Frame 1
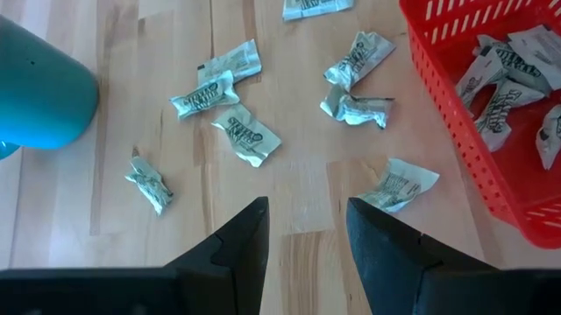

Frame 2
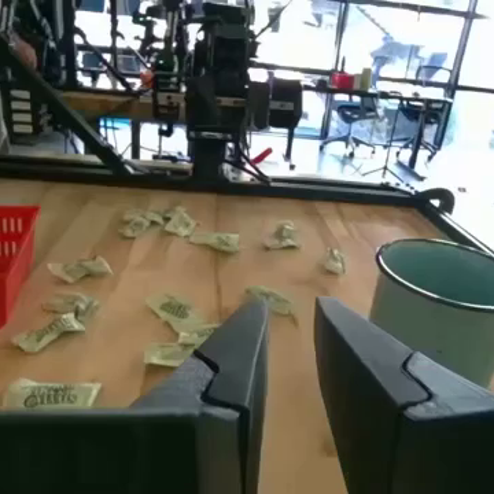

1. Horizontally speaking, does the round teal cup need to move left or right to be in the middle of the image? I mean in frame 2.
Left
